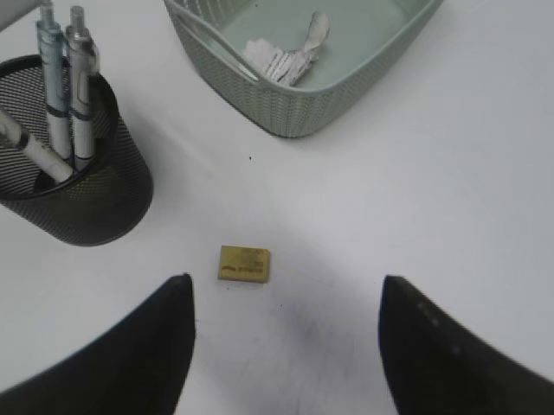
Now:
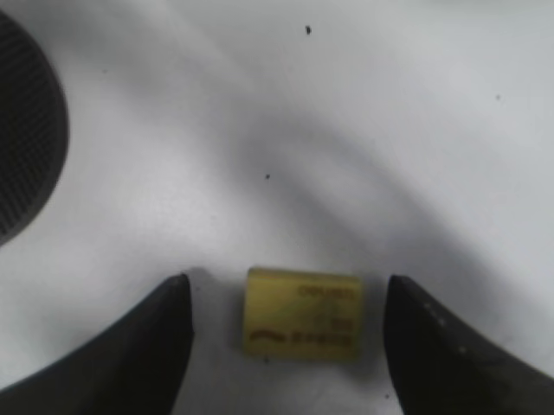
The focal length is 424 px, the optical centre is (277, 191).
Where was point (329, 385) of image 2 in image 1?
[256, 299]
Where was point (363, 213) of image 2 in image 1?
[271, 226]
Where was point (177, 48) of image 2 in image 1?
[197, 163]
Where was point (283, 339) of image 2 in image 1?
[234, 269]
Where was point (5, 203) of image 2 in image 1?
[137, 206]
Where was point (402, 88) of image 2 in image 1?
[286, 178]
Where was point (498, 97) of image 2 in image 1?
[325, 181]
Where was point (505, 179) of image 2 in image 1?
[329, 213]
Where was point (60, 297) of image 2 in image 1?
[141, 259]
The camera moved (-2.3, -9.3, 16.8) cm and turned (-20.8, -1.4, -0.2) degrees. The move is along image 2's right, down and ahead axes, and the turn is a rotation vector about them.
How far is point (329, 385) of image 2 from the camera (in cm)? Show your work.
Same point in image 1: (256, 299)
Lens distortion: small
Corrected for the turn = (256, 299) rotated by (20.8, 1.4, 0.2) degrees = (267, 143)
Parallax in y = 143 - 385 = -242 px
Pixels from centre = 143 - 191 = -48 px
Depth = (focal length * move down - pixels from centre * move ahead) / parallax = (424 * (-9.3) - (-48) * 16.8) / (-242) = (-3943.2 - (-806.4)) / (-242) = -3136.8 / (-242) = 13.0 cm
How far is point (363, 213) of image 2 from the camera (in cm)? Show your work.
Same point in image 1: (271, 226)
Lens distortion: small
Corrected for the turn = (271, 226) rotated by (20.8, 1.4, 0.2) degrees = (282, 69)
Parallax in y = 69 - 213 = -144 px
Pixels from centre = 69 - 191 = -122 px
Depth = (focal length * move down - pixels from centre * move ahead) / parallax = (424 * (-9.3) - (-122) * 16.8) / (-144) = (-3943.2 - (-2049.6)) / (-144) = -1893.6 / (-144) = 13.1 cm
